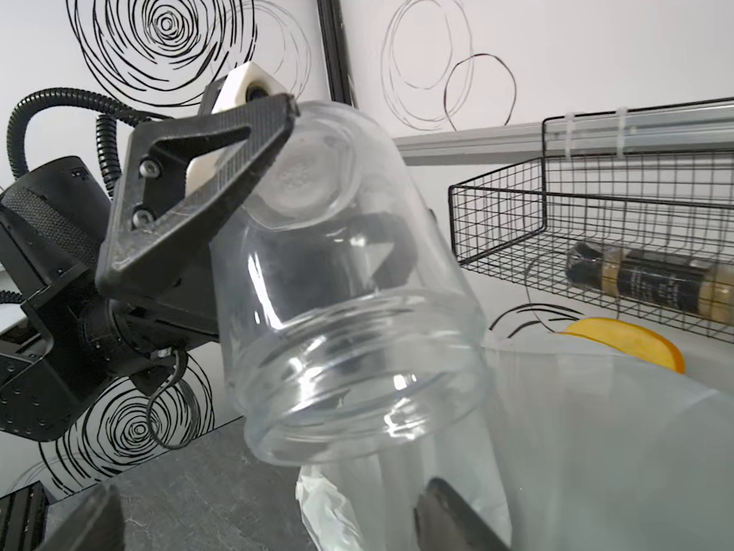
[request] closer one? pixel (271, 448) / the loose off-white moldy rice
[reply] Loose off-white moldy rice not found.
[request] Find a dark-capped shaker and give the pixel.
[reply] (659, 282)
